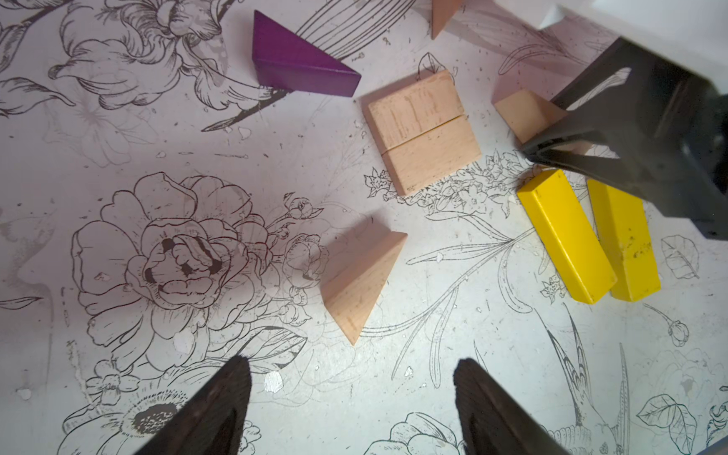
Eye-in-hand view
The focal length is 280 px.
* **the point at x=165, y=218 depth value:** 15.9 centimeters
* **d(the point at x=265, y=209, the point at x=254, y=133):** 4.4 centimeters
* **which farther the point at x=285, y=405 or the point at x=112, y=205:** The point at x=285, y=405
